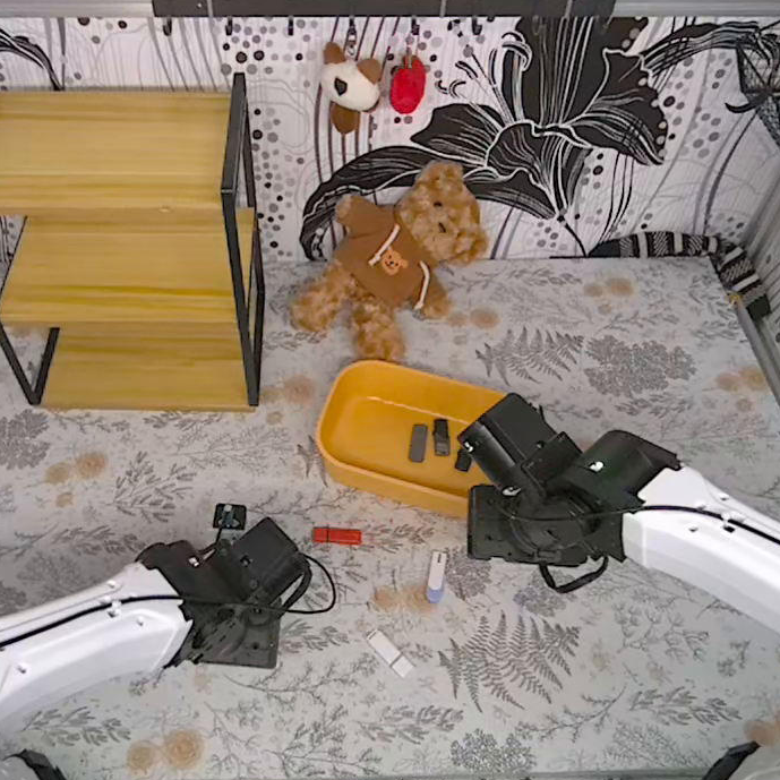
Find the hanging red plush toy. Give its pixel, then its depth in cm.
(409, 80), 95.9 cm
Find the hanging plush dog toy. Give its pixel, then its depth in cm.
(353, 87), 96.3 cm
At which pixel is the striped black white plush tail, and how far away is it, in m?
(726, 255), 1.234 m
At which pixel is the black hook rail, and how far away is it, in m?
(162, 3), 0.921 m
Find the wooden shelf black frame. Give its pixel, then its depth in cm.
(111, 243), 102.3 cm
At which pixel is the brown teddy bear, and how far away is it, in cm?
(395, 259), 112.2 cm
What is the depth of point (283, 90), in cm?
105.6
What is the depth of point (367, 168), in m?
1.153
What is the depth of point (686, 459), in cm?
102.7
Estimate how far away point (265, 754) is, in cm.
81.1
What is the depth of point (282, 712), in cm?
83.6
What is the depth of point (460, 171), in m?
1.147
